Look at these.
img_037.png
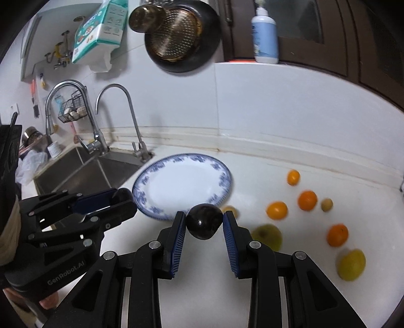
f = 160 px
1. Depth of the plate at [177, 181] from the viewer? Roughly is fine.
About 35 centimetres
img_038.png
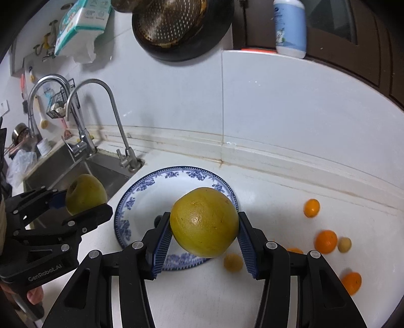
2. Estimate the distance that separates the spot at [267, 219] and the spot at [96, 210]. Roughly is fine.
About 24 centimetres
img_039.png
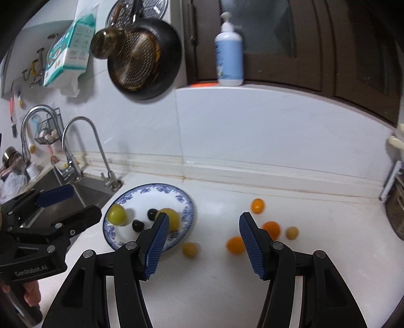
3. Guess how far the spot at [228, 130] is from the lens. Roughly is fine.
About 36 centimetres
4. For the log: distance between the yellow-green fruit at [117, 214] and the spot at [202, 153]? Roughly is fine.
About 26 centimetres
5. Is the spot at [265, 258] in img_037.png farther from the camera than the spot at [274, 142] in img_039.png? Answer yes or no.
No
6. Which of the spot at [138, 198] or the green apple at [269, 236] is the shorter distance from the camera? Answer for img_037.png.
The green apple at [269, 236]
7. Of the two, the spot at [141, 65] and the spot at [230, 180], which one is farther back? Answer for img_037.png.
The spot at [141, 65]
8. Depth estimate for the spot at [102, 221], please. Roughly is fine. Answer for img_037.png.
About 10 centimetres
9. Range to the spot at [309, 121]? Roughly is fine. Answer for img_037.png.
About 30 centimetres
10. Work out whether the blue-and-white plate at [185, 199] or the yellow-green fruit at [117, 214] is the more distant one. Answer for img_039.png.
The blue-and-white plate
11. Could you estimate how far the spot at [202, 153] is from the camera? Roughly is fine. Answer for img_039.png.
About 41 centimetres
